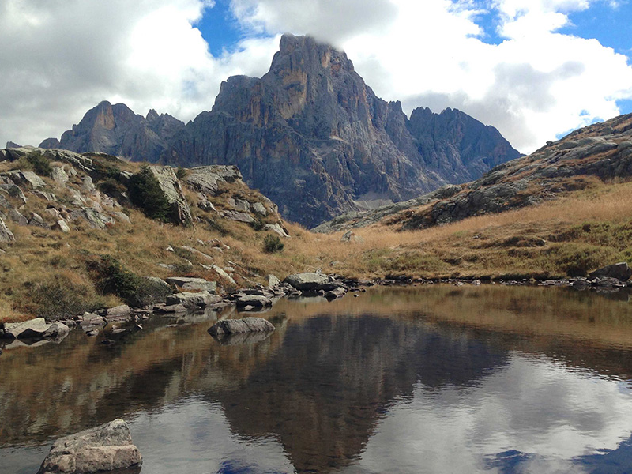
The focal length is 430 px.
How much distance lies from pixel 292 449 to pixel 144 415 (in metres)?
4.37

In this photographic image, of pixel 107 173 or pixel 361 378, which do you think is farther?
pixel 107 173

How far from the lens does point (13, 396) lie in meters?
12.1

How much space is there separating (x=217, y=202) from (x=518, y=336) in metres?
51.9

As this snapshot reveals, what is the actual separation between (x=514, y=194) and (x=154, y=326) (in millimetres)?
70454

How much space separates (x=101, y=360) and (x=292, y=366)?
7213mm

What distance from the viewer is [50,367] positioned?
49.0 ft

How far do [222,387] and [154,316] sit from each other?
50.1 ft

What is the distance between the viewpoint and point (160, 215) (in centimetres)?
4784

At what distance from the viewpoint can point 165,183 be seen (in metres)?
54.6

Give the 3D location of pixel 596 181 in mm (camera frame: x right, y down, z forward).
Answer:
(45441, -9006, 69745)

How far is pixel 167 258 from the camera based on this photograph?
1393 inches

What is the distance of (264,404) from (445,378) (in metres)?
5.64

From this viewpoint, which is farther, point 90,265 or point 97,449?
point 90,265

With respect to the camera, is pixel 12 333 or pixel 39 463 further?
pixel 12 333

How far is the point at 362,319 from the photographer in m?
23.9

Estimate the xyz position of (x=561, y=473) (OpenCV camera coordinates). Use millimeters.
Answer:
(4364, 4212, 7662)

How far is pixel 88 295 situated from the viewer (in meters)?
26.0

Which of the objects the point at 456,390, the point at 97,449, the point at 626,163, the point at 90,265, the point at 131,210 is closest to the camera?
the point at 97,449

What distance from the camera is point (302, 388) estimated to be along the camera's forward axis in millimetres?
12371

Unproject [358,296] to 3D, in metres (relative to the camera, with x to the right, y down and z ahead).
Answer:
(3.40, 4.81, 34.56)

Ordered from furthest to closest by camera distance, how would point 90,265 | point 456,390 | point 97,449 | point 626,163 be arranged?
point 626,163 → point 90,265 → point 456,390 → point 97,449

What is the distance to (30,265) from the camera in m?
25.4
